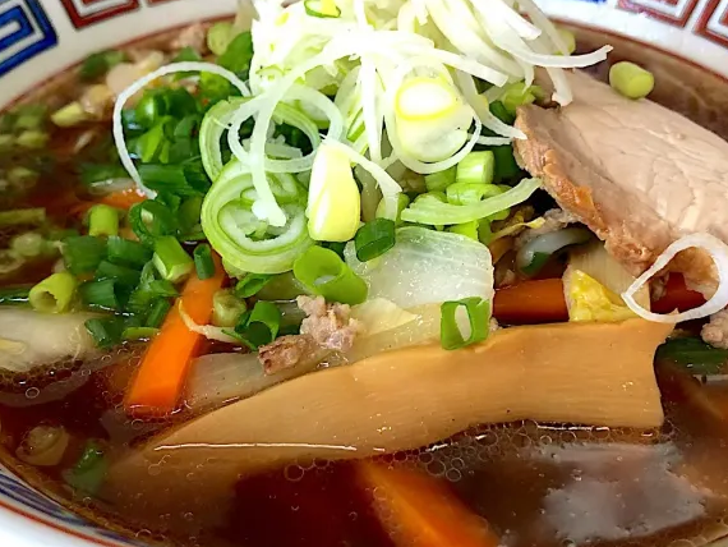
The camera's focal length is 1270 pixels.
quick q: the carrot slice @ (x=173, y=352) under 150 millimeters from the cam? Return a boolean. False
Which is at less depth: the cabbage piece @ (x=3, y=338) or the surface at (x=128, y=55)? The cabbage piece @ (x=3, y=338)
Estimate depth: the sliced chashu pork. About 216 millimeters
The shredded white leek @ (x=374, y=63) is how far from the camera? About 213 millimeters
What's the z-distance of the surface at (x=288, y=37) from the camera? About 221 millimeters
